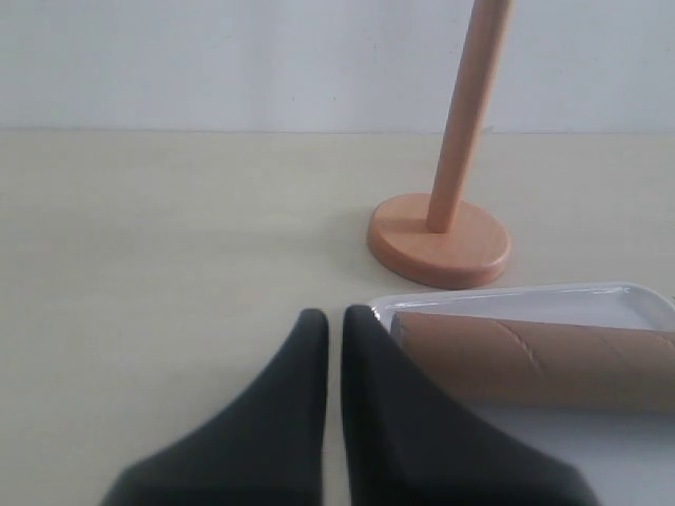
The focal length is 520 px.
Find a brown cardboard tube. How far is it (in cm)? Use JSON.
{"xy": [481, 358], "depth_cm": 30.5}
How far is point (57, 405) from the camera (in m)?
0.317
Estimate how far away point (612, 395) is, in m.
0.312
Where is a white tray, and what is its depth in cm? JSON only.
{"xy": [622, 452], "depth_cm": 31.6}
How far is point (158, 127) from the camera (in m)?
0.666
